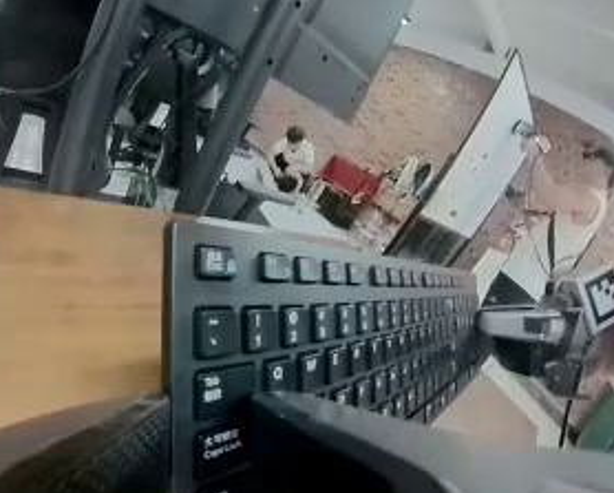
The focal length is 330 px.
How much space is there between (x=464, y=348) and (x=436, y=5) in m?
3.836

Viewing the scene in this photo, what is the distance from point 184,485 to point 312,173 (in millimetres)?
3895

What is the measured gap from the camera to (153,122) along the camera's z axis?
184.4 centimetres

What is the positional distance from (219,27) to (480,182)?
5.543ft

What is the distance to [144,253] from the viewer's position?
0.349 meters

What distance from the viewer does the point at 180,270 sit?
96mm

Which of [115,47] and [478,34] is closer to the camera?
[115,47]

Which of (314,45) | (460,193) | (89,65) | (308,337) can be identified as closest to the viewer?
(308,337)

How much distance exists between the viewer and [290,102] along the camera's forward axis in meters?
4.619

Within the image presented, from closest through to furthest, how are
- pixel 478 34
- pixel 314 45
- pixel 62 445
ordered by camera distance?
pixel 62 445 → pixel 314 45 → pixel 478 34

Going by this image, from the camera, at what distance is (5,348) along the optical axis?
0.534 ft

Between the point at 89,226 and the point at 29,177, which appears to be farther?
the point at 29,177

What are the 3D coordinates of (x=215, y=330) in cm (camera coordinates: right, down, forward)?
(-2.8, 2.7, 10.0)

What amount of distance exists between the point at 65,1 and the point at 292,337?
91.9 cm

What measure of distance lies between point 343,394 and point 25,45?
949 millimetres

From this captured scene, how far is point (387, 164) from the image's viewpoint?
3796 millimetres

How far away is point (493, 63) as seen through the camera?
10.526 ft

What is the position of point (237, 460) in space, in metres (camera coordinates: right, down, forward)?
(-0.020, 0.072, 0.100)

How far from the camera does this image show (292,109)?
4594mm

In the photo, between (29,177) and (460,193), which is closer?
(29,177)

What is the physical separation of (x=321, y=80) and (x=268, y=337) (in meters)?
0.658

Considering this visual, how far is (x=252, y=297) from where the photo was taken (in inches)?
4.36

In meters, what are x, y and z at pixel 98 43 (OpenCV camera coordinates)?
(-0.212, -0.222, 0.276)
